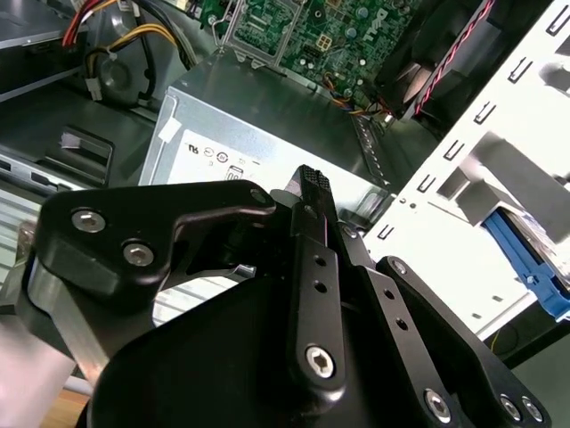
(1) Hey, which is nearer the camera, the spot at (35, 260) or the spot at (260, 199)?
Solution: The spot at (35, 260).
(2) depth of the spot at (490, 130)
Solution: 13.6 inches.
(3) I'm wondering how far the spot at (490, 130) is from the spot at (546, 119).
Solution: 2.0 inches.
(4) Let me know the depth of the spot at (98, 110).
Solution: 12.6 inches.
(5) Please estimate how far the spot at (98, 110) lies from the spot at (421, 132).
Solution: 11.0 inches.
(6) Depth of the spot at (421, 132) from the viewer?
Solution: 9.1 inches.
